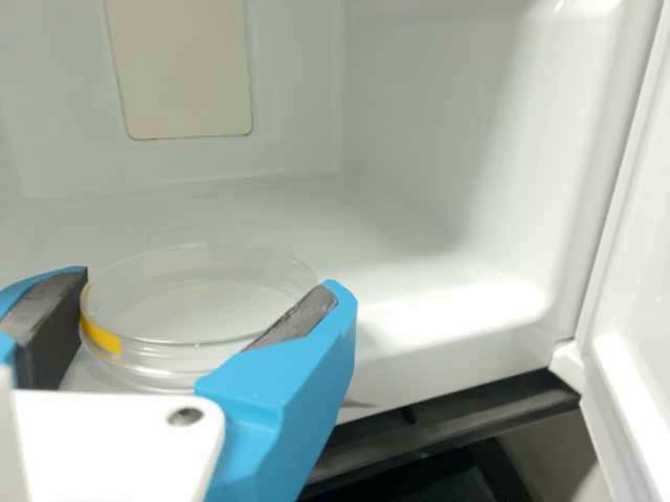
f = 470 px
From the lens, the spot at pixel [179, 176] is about 16.0 in away.
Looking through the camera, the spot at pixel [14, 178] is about 14.4 in away.
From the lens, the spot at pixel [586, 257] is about 8.1 in away.
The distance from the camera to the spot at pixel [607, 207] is 7.7 in.
